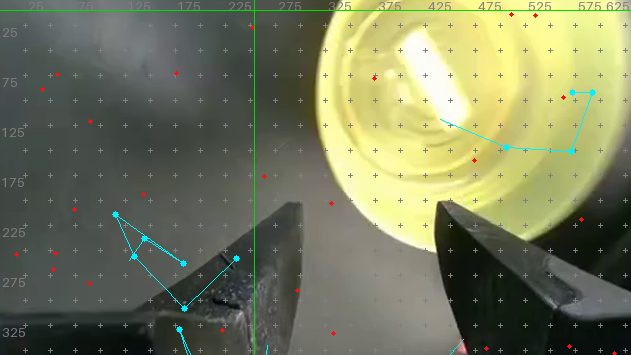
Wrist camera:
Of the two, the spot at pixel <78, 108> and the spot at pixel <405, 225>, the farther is the spot at pixel <405, 225>.
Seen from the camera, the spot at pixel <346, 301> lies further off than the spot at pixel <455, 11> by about three centimetres.
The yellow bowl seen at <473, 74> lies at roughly eighteen centimetres from the camera.
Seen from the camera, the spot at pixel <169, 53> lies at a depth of sixteen centimetres.
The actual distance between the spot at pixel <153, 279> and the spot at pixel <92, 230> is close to three centimetres.
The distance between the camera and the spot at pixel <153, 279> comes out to eighteen centimetres.
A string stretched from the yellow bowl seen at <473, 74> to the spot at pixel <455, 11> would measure three centimetres.
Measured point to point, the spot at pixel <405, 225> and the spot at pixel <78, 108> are fourteen centimetres apart.
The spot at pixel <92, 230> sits seventeen centimetres from the camera.
